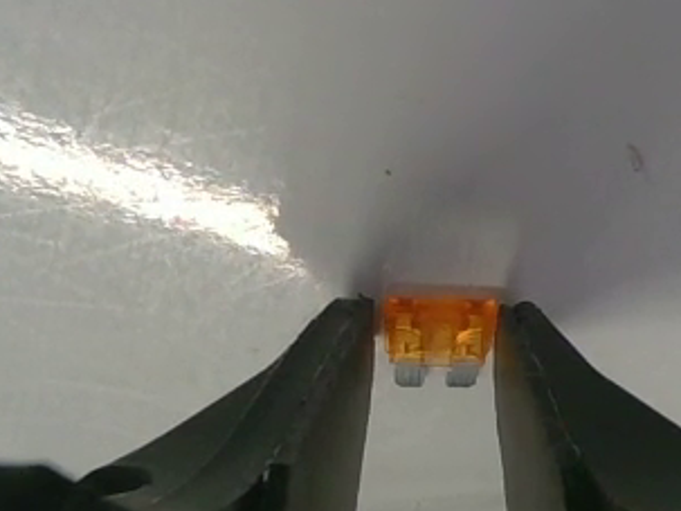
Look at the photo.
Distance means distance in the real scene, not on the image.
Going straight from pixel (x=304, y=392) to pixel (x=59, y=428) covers 8.9 centimeters.
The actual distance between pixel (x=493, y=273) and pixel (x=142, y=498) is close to 8.7 centimeters.
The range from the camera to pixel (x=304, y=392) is 10.1 centimeters.
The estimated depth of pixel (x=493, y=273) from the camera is 14.5 centimeters.
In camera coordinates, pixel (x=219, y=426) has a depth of 9.2 centimeters.
